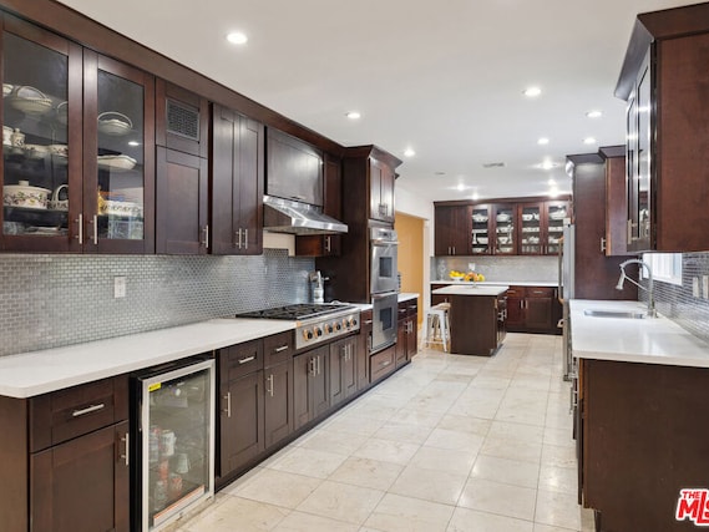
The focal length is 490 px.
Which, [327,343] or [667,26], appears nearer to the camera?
[667,26]

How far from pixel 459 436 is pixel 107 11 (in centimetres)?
348

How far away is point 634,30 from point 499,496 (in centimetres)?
256

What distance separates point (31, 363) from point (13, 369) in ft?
0.41

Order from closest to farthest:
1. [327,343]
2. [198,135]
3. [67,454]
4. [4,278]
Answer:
[67,454]
[4,278]
[198,135]
[327,343]

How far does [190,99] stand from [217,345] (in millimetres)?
1536

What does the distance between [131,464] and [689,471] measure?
2.58 meters

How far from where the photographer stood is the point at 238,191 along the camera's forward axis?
3.50m

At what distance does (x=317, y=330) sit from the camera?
382 cm

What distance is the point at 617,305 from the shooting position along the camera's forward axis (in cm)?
501

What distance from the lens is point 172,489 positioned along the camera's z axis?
8.22 ft

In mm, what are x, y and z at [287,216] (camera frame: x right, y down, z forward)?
(-510, -377, 3727)

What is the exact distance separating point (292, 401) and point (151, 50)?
95.0 inches

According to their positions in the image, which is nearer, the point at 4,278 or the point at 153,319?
the point at 4,278

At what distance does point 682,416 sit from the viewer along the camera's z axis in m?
2.38

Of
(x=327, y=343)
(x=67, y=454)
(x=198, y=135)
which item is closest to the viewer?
(x=67, y=454)

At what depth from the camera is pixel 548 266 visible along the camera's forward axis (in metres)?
9.58

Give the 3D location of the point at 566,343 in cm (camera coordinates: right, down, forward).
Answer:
(231, 84, 548)

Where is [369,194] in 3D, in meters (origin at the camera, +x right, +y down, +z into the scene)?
(0.15, -0.72, 5.00)

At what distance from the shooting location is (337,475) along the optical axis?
10.1 ft

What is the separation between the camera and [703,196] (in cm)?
238

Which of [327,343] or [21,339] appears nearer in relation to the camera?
[21,339]

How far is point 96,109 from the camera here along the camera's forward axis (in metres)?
2.40
